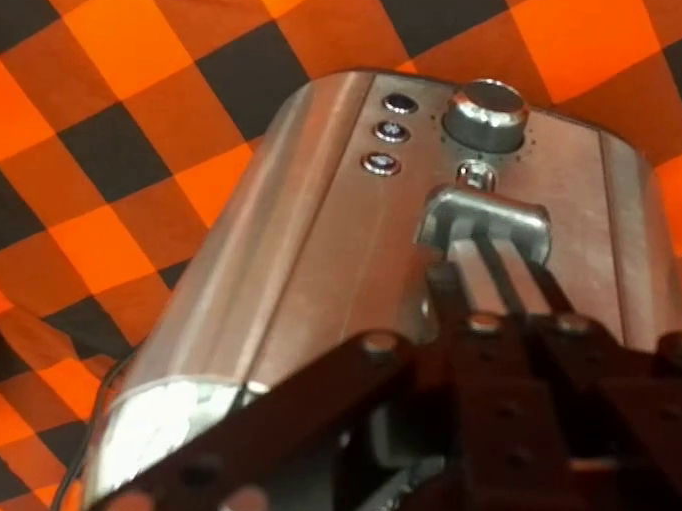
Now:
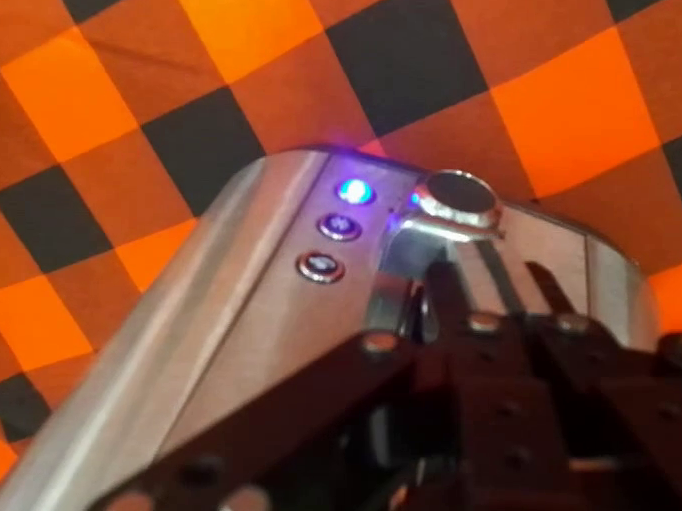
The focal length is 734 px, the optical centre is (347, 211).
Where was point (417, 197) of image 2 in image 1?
[455, 104]
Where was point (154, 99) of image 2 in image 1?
[206, 36]
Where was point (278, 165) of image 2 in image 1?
[324, 89]
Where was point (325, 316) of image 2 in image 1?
[391, 201]
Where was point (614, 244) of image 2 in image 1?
[624, 138]
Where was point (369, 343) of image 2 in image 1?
on the gripper
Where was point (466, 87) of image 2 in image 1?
[488, 8]
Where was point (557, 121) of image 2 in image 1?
[570, 33]
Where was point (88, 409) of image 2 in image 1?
[209, 282]
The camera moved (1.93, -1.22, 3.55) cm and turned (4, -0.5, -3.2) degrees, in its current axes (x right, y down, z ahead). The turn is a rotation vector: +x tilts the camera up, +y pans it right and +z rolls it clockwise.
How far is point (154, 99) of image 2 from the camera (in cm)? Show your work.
Match in image 1: (206, 36)
Lens distortion: small
With the camera's turn undone = (206, 36) rotated by (-4, 0.5, 3.2) degrees = (223, 82)
Disparity in x = 223 - 154 = 69 px
Pixels from centre = 223 - 347 = -124 px
Depth = (focal length * move right - pixels from centre * move ahead) / disparity = (734 * 1.93 - (-124) * 3.55) / 69 = (1416.62 - (-440.2)) / 69 = 1856.82 / 69 = 26.9 cm
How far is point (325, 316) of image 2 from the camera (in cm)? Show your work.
Match in image 1: (391, 201)
Lens distortion: small
With the camera's turn undone = (391, 201) rotated by (-4, 0.5, 3.2) degrees = (397, 255)
Disparity in x = 397 - 325 = 72 px
Pixels from centre = 397 - 347 = 50 px
Depth = (focal length * move right - pixels from centre * move ahead) / disparity = (734 * 1.93 - 50 * 3.55) / 72 = (1416.62 - 177.5) / 72 = 1239.12 / 72 = 17.2 cm
